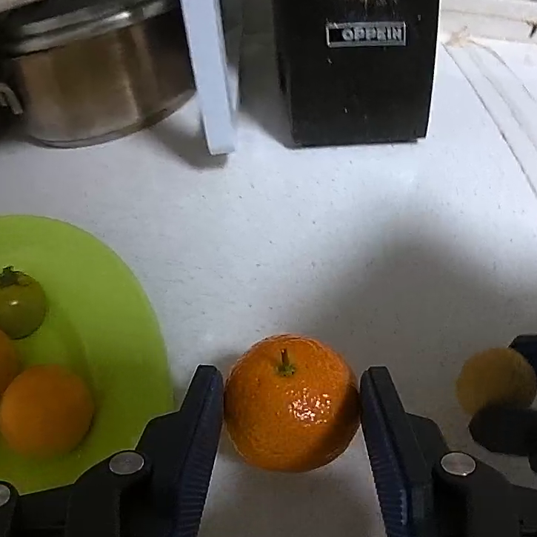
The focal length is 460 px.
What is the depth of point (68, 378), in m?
0.14
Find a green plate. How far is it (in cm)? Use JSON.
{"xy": [119, 294], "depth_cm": 17.4}
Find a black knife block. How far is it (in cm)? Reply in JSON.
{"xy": [356, 5], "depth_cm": 19.9}
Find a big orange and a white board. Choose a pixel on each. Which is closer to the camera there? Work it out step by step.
Big orange: at (293, 403), depth ≈ 11.1 cm
White board: at (208, 5), depth ≈ 16.7 cm
Compare the depths: 11.1 < 16.7
Answer: big orange
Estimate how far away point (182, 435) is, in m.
0.09
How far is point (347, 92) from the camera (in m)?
0.23
